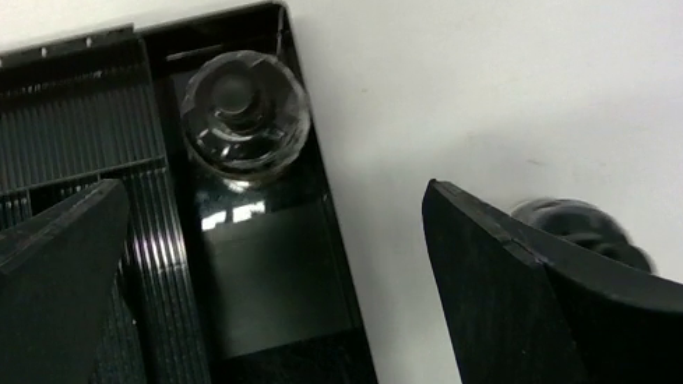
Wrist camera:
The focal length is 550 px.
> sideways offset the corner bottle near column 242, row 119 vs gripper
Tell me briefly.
It comes to 1.3 cm to the left.
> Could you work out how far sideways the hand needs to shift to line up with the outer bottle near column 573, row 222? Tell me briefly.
Should be 13.4 cm to the right.
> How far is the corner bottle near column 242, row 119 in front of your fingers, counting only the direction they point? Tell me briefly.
Roughly 6.8 cm.
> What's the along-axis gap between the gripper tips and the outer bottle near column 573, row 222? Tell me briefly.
Approximately 4.2 cm.
